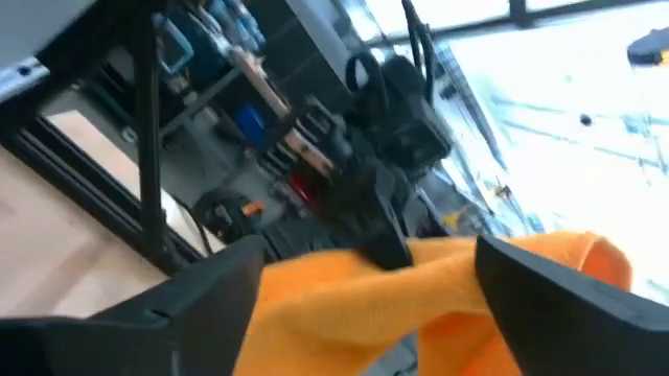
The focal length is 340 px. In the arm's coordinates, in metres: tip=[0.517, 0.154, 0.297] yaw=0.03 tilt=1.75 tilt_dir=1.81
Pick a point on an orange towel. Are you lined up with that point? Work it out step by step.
Orange towel: pixel (439, 282)
Spot straight below the gripper: below the picture
Error right in the picture ≈ 0.028 m
Error up in the picture ≈ 0.012 m
Picture right, in the arm's axes = (cos(yaw), sin(yaw)) = (cos(0.03), sin(0.03)) = (1.000, 0.030)
Picture up, in the arm's axes = (-sin(yaw), cos(yaw)) = (-0.030, 1.000)
Move = error right × picture right + error up × picture up = 0.028 × (1.000, 0.030) + 0.012 × (-0.030, 1.000) = (0.028, 0.013) m
Goal = tip + move = (0.517, 0.154) + (0.028, 0.013) = (0.545, 0.167) m
Length of the move = √(0.028² + 0.013²) = 0.031 m
Lined up (within 0.02 m)? 0.031 ≥ 0.02, so no
